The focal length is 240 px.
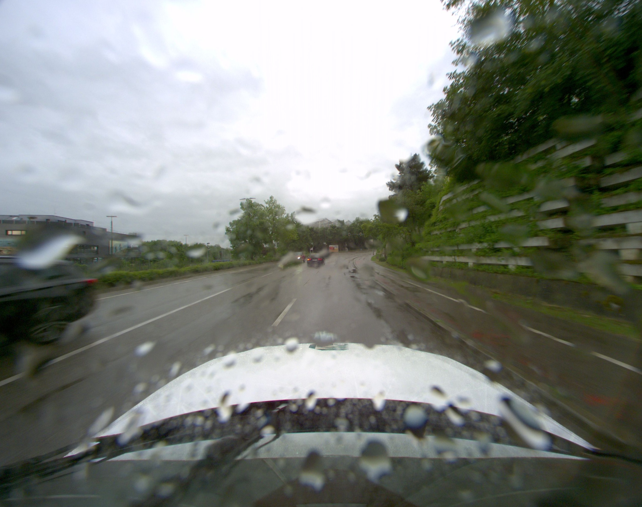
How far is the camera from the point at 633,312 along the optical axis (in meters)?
4.53

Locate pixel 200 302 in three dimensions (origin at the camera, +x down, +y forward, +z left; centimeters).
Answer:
(151, 736, 384)

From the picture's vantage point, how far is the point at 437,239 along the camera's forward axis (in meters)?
14.4

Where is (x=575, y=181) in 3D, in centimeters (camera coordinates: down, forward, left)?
(-198, 678, -707)

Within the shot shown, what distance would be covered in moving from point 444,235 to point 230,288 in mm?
11168

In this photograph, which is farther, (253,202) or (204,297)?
(253,202)

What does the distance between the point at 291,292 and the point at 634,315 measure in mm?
8330

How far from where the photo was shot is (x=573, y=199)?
6790 millimetres

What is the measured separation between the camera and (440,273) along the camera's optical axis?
41.5 ft

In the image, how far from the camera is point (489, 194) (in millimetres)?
10650

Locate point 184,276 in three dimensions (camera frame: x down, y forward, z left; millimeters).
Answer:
(1443, 14178, 8315)

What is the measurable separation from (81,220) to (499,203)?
110 meters

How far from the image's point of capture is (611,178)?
6.33 metres

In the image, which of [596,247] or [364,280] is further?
[364,280]

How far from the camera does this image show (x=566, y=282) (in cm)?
589

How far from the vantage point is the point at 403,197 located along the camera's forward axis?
23.8 meters

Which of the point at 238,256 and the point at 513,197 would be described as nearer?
the point at 513,197

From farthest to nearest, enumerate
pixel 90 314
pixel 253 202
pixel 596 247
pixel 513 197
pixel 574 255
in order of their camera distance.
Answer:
pixel 253 202
pixel 513 197
pixel 574 255
pixel 596 247
pixel 90 314

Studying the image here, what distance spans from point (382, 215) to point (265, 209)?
20.9 m

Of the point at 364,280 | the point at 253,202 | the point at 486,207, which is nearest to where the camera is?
the point at 486,207

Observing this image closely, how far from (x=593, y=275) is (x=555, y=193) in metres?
2.88

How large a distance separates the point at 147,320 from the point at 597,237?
11.0m

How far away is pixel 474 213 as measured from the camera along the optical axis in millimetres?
10779
